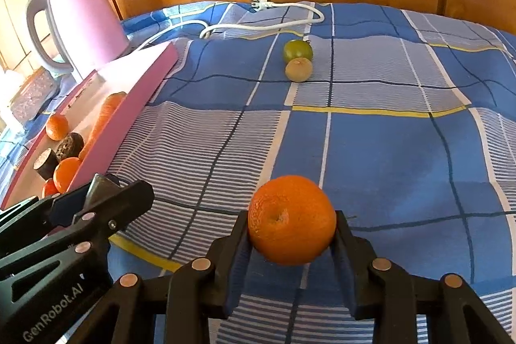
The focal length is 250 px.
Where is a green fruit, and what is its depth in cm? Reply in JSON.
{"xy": [294, 48], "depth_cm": 24.9}
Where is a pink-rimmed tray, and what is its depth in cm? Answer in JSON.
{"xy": [119, 73], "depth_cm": 32.2}
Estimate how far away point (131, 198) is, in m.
0.111
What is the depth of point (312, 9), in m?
0.367
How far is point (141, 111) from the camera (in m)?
0.243
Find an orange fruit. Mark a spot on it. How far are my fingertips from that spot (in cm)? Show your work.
Where the fingertips would meet: at (291, 218), depth ≈ 12.9 cm
Orange fruit: at (292, 217), depth ≈ 9.4 cm
Ahead = object depth - fingertip depth = 9.4 - 12.9 = -3.5 cm
Right of the fingertips ≈ 0.0 cm
Down from the fingertips ≈ -1.0 cm
Total distance = sqrt(ahead^2 + right^2 + down^2) = sqrt((-3.5)^2 + 0.0^2 + (-1.0)^2) = 3.6 cm
